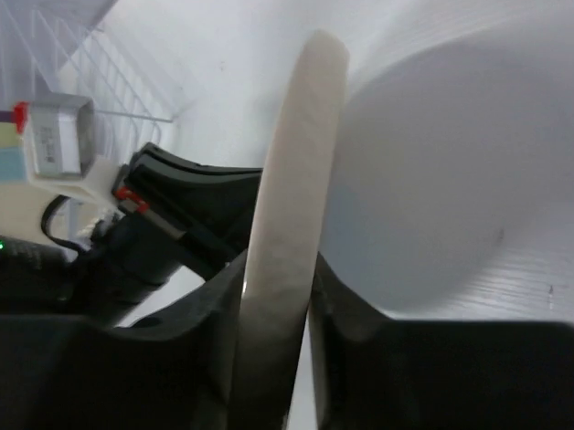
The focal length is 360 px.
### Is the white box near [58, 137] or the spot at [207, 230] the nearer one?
the white box near [58, 137]

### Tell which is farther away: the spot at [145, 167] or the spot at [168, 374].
the spot at [145, 167]

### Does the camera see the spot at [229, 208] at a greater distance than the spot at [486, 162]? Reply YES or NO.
YES

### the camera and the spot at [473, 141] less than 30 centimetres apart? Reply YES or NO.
YES

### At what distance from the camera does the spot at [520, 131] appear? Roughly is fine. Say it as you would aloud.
seventeen centimetres

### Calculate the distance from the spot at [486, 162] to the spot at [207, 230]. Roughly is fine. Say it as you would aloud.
seventeen centimetres

